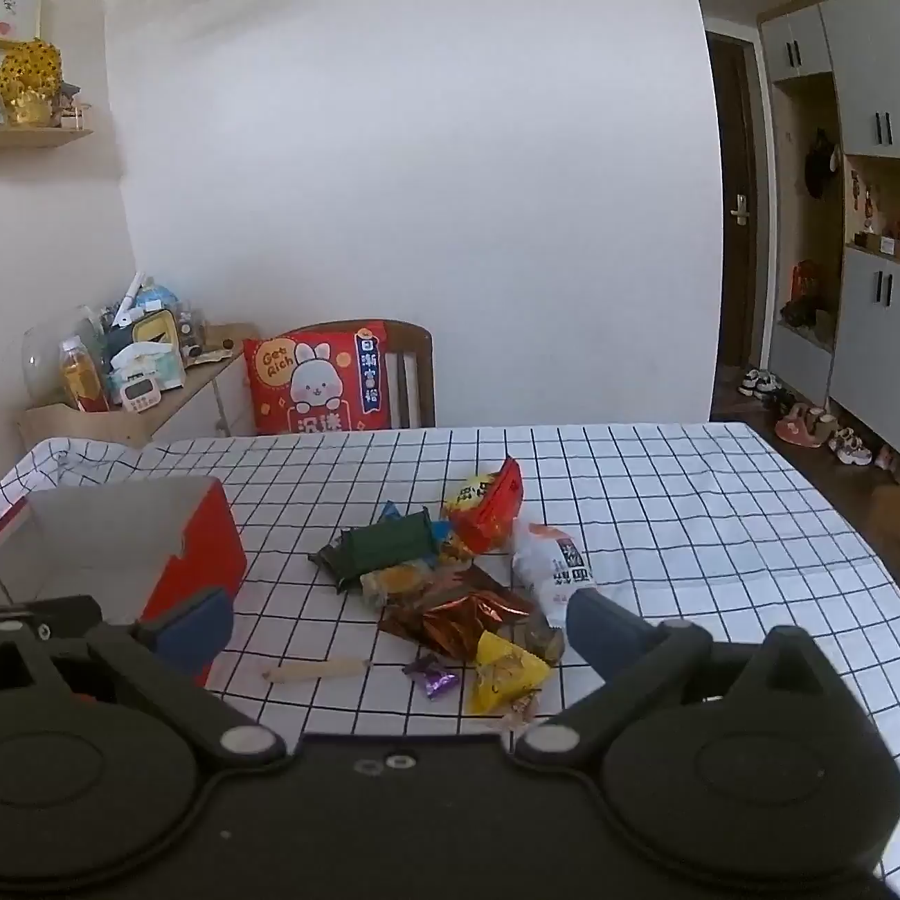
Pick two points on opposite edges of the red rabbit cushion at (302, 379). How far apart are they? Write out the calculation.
Actual size ≈ 34.2 cm
Edge pixels: (249, 382), (385, 375)
Size in the image = √((385 − 249)² + (382 − 375)²) = 136 px
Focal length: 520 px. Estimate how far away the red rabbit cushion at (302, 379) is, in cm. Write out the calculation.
Depth = focal length × actual size ÷ size in the image = 520 × 34.2 ÷ 136 = 130.8 cm
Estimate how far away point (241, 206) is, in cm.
116.8
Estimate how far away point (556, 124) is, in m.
0.99
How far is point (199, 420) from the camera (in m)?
1.02
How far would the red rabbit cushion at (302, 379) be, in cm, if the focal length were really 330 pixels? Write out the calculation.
Depth = focal length × actual size ÷ size in the image = 330 × 34.2 ÷ 136 = 83.0 cm
